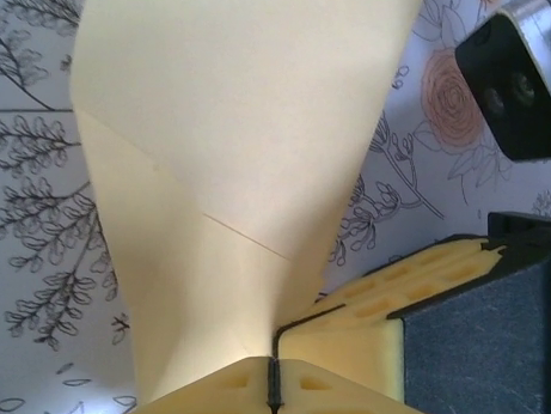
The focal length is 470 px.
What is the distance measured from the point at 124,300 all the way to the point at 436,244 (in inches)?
3.72

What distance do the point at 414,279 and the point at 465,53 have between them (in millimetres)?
70

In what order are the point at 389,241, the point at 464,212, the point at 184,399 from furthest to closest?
the point at 464,212 > the point at 389,241 > the point at 184,399

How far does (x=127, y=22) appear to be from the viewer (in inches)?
4.44

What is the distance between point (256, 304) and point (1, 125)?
0.251 ft

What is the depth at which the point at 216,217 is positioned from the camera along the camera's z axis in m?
0.12

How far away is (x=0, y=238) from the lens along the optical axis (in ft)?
0.33

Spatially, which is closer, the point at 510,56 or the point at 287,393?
the point at 287,393

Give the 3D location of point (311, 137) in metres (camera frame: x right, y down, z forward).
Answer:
(0.010, -0.020, 0.136)

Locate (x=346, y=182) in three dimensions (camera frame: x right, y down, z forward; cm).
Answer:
(2.2, -0.7, 14.4)

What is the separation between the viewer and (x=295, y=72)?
0.435 ft

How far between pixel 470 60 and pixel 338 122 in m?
0.04

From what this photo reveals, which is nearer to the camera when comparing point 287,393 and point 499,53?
point 287,393

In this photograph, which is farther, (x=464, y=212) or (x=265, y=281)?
(x=464, y=212)

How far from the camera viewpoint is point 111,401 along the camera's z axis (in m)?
0.11

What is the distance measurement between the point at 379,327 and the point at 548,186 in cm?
15.7

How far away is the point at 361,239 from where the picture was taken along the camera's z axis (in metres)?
0.16

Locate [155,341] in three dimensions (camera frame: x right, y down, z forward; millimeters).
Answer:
(-30, 34, 116)

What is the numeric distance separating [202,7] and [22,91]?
0.05 metres

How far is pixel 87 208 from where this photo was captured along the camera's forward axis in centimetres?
11.0

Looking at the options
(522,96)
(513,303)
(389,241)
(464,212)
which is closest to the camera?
(513,303)

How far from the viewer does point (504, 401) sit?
0.10m

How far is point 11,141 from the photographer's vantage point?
10.1 centimetres
